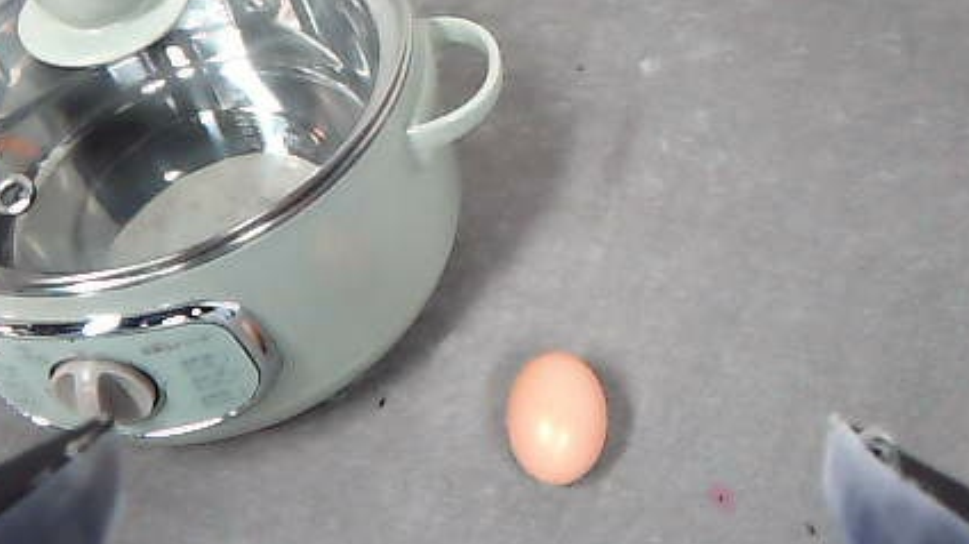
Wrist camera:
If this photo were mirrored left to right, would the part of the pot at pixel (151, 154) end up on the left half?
no
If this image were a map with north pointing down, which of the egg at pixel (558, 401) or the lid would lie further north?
the egg
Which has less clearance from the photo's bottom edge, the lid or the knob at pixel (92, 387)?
the knob
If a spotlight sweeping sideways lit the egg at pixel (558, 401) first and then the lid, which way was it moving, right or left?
left
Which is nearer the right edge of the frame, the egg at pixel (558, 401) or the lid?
the egg
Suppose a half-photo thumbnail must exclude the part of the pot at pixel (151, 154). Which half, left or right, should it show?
right
